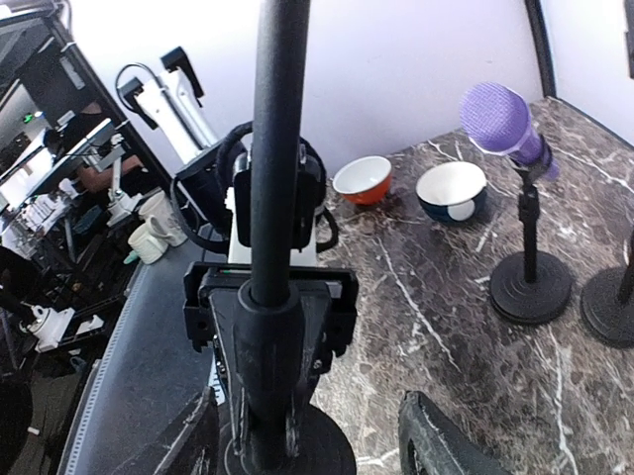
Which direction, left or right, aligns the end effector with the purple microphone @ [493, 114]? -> right
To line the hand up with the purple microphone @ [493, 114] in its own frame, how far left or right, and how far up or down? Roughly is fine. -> right by 114 millimetres, then up by 79 millimetres
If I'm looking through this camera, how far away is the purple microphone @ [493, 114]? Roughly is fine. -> about 179 millimetres
